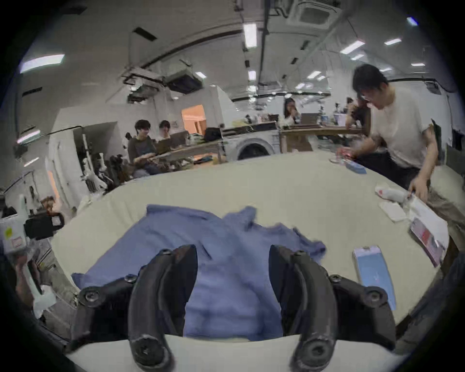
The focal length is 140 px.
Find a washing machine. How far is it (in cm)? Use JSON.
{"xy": [254, 140], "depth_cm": 136.9}
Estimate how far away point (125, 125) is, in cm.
386.1
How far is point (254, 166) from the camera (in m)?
0.857
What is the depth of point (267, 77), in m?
6.236
